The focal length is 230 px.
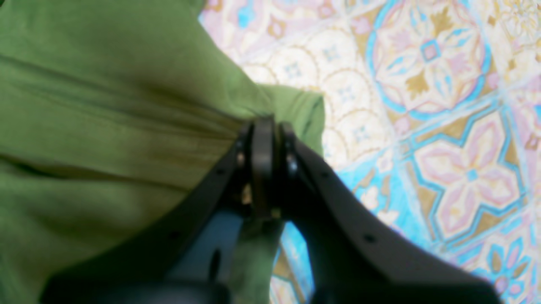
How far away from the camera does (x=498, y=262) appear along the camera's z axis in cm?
16.3

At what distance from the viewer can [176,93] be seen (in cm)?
13.1

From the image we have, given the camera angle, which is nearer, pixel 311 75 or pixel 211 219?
pixel 211 219

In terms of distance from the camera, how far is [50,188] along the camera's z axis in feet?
0.439

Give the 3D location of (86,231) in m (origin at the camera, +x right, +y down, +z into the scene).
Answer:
(-0.110, 0.047, 0.137)

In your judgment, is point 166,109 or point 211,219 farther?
point 166,109

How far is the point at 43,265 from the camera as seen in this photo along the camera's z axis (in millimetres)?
135

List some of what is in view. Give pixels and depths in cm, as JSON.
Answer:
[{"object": "t-shirt", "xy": [85, 105], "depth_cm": 13.4}, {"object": "table", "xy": [444, 126], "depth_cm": 15.6}]

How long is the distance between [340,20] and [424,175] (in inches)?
4.62

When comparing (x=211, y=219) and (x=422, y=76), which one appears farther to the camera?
(x=422, y=76)

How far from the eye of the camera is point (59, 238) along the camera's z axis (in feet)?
0.447

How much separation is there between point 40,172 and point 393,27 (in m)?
0.239

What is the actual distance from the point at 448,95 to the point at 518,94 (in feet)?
0.169

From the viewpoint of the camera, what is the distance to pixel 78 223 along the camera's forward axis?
0.136 metres

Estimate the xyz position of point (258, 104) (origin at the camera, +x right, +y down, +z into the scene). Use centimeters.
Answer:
(-0.7, -2.7, 13.3)

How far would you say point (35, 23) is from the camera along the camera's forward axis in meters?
0.128

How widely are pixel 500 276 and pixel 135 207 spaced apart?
254mm

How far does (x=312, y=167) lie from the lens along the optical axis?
85 mm
